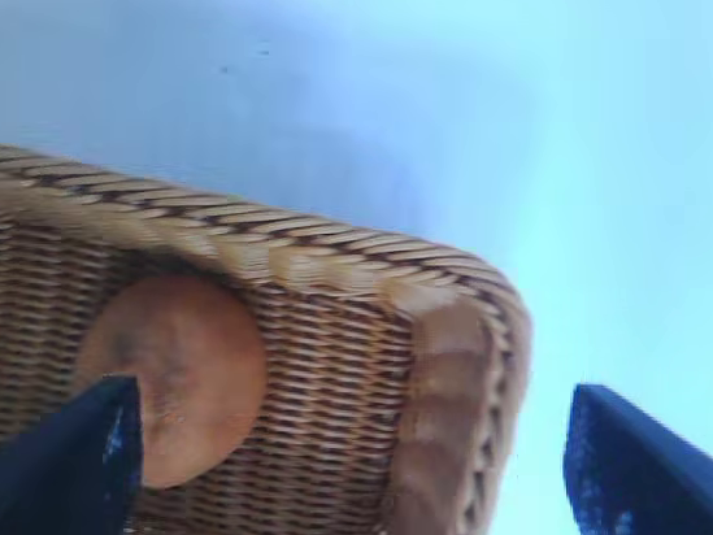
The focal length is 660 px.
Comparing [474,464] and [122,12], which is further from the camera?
[122,12]

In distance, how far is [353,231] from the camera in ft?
0.765

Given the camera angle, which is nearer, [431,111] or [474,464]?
[474,464]

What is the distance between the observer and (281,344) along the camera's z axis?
12.34 inches

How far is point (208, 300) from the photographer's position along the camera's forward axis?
0.288m

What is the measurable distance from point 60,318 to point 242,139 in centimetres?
11.9

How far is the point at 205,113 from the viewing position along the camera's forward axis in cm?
31.4

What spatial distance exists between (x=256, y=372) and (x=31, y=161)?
123 mm

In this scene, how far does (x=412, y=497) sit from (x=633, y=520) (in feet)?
0.646

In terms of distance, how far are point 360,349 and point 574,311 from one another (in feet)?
0.340

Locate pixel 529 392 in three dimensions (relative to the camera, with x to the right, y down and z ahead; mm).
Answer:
(82, 60, 319)

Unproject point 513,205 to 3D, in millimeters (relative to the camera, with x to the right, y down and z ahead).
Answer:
(75, -29, 317)

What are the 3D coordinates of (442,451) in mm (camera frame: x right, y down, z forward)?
(34, 72, 265)

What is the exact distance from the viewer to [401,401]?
1.030ft

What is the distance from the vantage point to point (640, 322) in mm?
319

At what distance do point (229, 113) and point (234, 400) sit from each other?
134mm

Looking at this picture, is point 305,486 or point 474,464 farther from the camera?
point 305,486

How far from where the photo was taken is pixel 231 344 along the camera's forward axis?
0.280 metres

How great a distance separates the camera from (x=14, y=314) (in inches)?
12.33

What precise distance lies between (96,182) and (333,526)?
189mm

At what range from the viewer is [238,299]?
0.310 m
